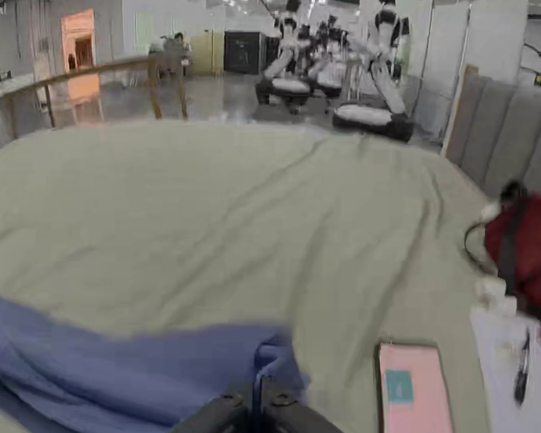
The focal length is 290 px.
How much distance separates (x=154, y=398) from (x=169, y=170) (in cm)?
55.9

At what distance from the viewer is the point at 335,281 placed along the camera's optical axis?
0.36 metres

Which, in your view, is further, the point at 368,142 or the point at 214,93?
the point at 214,93

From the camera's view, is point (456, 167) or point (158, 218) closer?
point (158, 218)

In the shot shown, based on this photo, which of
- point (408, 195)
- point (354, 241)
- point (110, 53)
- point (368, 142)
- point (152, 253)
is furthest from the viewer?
point (110, 53)

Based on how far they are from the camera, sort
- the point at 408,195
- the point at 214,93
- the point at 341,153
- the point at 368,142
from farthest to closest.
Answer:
1. the point at 214,93
2. the point at 368,142
3. the point at 341,153
4. the point at 408,195

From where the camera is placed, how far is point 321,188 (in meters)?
0.59

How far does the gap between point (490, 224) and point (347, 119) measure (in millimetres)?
2049

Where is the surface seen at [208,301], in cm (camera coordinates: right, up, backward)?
(-7.2, -9.8, -31.5)

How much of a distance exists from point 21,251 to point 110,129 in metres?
0.80

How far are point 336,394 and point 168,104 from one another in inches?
184.13

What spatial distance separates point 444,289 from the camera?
35.3cm

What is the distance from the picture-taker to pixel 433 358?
0.26 m

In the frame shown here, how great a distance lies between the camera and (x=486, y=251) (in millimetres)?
445

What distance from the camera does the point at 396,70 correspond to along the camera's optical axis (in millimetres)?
2181

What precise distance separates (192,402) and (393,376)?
0.20 metres

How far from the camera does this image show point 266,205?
20.24 inches

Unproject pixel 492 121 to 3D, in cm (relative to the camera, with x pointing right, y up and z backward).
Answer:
(65.2, 30.9, -65.9)

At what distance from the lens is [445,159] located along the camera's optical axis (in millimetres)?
916

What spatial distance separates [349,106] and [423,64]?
6.824ft

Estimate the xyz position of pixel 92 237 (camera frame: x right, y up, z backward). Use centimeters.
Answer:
(-28.8, -2.6, -40.5)

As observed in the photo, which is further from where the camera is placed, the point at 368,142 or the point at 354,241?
the point at 368,142

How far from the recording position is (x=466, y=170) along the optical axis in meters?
0.80
